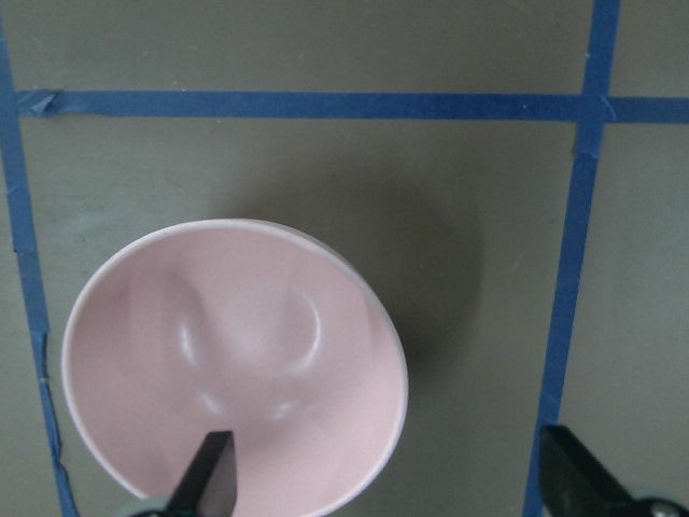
Could you check which is nearer to the camera, the surface at (199, 38) or the surface at (201, 388)? Tell me briefly.
Should be the surface at (199, 38).
How far do you reckon the bowl at (237, 355) is from the surface at (201, 388)? Answer in a sentence.
It comes to 2.1cm.
Judging from the image, how far is the surface at (199, 38) from the surface at (410, 434)? Tell me briefly.
Just about 19.4cm.
Check whether the surface at (433, 125) lies at a greater depth than the surface at (410, 434). (Y/N)
N
What distance is the bowl at (237, 355) from the camera at? Answer in a sentence.
I'd estimate 22.5cm.
Tell me the distance from the viewpoint to the surface at (413, 128). Tell me briefly.
19.7cm.
What's the camera depth reading for the surface at (512, 490)? Tell me briefly.
Looks like 24.4cm.
